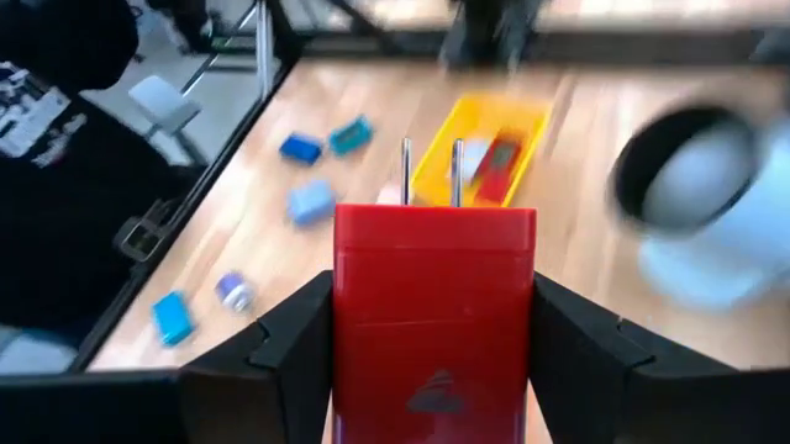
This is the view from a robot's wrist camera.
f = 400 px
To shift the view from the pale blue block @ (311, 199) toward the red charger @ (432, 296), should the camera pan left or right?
Right

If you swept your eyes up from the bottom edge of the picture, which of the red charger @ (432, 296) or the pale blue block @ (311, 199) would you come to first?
The red charger

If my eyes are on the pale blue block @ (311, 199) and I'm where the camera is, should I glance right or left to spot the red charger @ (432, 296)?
Right

